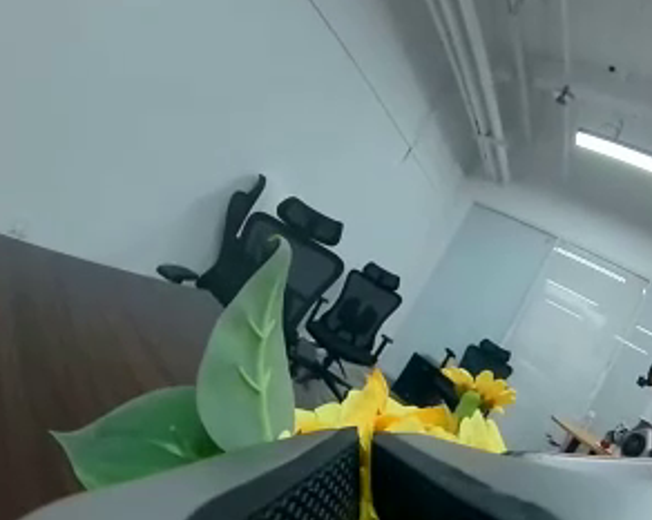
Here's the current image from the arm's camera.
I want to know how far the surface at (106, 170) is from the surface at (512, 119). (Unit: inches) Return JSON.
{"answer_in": 148.2}
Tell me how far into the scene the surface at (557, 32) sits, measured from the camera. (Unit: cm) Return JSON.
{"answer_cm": 215.5}
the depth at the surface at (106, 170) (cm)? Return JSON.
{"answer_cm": 136.6}
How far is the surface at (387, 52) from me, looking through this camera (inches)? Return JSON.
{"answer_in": 82.4}
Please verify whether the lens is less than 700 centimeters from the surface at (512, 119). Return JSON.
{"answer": true}
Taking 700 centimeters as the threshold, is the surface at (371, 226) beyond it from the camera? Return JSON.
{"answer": false}
